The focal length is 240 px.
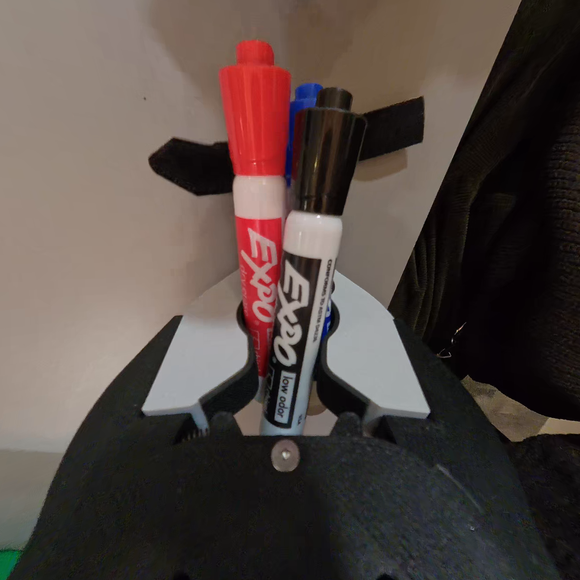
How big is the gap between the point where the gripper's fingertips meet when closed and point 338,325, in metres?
0.062

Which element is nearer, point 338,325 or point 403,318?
point 338,325

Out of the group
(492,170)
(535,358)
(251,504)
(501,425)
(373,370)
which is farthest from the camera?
(501,425)

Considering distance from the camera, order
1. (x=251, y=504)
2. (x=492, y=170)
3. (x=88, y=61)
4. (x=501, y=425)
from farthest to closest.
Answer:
(x=501, y=425) → (x=492, y=170) → (x=88, y=61) → (x=251, y=504)

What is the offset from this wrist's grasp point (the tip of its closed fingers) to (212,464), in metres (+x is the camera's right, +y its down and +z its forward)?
(-0.014, 0.044, -0.096)

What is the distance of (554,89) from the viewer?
201 millimetres

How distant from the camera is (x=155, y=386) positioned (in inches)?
2.67

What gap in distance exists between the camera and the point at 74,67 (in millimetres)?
99

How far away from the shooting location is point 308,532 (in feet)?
0.133

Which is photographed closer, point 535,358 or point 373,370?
point 373,370

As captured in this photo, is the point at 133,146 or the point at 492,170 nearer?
the point at 133,146

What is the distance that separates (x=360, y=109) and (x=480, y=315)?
0.226 metres

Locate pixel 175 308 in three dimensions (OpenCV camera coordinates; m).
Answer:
(-0.067, 0.011, 0.143)

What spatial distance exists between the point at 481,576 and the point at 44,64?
0.193 meters

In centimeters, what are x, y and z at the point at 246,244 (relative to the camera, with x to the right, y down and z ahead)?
(-1.4, -1.5, 7.8)

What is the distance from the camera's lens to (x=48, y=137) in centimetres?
10.5

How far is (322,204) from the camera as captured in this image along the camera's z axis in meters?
0.064

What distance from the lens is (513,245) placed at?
207 millimetres

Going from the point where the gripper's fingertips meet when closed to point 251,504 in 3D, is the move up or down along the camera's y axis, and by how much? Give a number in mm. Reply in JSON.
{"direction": "down", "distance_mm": 47}

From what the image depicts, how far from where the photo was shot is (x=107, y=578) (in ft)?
0.119

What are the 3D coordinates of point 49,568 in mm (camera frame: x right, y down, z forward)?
(-37, 43, 38)

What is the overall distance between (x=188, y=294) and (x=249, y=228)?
85 mm

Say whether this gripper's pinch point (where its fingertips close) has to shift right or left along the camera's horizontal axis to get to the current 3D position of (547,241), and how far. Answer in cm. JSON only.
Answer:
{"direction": "right", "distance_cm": 19.6}

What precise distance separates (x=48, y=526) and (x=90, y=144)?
13.4 cm

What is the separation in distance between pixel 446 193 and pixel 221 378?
26.0 centimetres

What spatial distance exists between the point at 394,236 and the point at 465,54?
0.101m

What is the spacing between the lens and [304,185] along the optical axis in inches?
2.47
